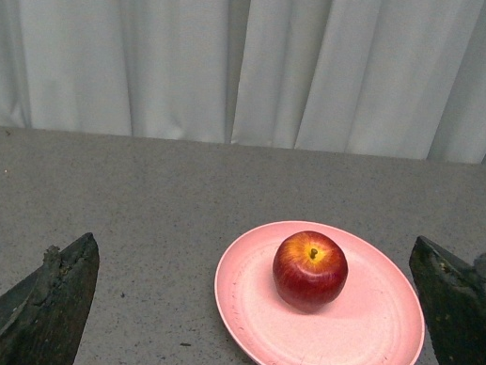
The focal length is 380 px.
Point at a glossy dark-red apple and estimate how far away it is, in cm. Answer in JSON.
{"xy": [309, 261], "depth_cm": 38.8}
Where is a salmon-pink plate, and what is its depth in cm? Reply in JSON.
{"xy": [353, 347], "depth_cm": 38.0}
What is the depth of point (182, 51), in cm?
65.1
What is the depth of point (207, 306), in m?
0.42
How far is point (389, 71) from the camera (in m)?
0.65
